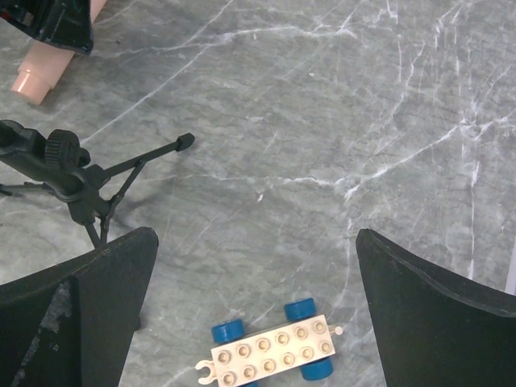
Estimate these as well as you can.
<question>Is the tripod less than 4.4 centimeters away from the gripper tips or not?</question>
<answer>nope</answer>
